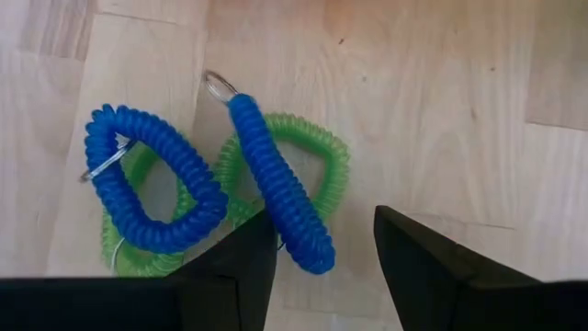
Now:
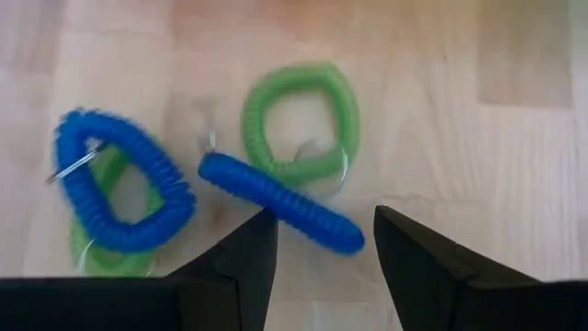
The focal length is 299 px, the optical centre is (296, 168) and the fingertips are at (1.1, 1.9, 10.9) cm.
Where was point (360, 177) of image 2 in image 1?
[390, 192]
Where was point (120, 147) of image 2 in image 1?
[151, 145]
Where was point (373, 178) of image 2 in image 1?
[404, 196]
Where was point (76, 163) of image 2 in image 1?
[107, 161]
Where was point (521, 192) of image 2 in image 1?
[561, 220]
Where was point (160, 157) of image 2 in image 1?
[190, 156]
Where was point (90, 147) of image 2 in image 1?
[120, 143]
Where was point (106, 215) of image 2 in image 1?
[138, 214]
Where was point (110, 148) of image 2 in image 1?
[140, 144]
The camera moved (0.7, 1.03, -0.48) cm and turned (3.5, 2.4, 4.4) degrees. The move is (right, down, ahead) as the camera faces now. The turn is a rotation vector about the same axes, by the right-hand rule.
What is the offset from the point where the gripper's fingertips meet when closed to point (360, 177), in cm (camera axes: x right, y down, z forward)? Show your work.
Same point in image 1: (390, 192)
Lens distortion: small
With the camera's turn undone = (390, 192) rotated by (-3.5, -2.4, -4.4) degrees = (379, 203)
Shift in y = 203 − 177 = 26 px
Pixels from centre = 203 − 168 = 35 px
Depth = (focal length × move down − pixels from centre × move ahead) / shift = (299 × 1.03 − 35 × (-0.48)) / 26 = (307.97 − (-16.8)) / 26 = 324.77 / 26 = 12.5 cm
Right of the camera = (x − centre x) × depth / focal length = (360 − 296) × 12.5 / 299 = 2.7 cm
Down from the camera = (y − centre y) × depth / focal length = (177 − 168) × 12.5 / 299 = 0.4 cm
From the fingertips = (right, down, depth) − fingertips = (2.7, 0.4, 12.5) − (1.1, 1.9, 10.9) = (1.6, -1.5, 1.6) cm
If I closed now, would that point be between the fingertips? no
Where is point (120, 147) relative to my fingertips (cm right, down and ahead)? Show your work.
Same point in image 1: (151, 145)
Lens distortion: small
With the camera's turn undone = (151, 145) rotated by (-3.5, -2.4, -4.4) degrees = (135, 175)
Shift in y = 175 − 147 = 28 px
Pixels from centre = 175 − 168 = 7 px
Depth = (focal length × move down − pixels from centre × move ahead) / shift = (299 × 1.03 − 7 × (-0.48)) / 28 = (307.97 − (-3.36)) / 28 = 311.33 / 28 = 11.1 cm
Right of the camera = (x − centre x) × depth / focal length = (120 − 296) × 11.1 / 299 = -6.5 cm
Down from the camera = (y − centre y) × depth / focal length = (147 − 168) × 11.1 / 299 = -0.8 cm
From the fingertips = (right, down, depth) − fingertips = (-6.5, -0.8, 11.1) − (1.1, 1.9, 10.9) = (-7.6, -2.7, 0.2) cm
If I closed now, would that point be between the fingertips? no
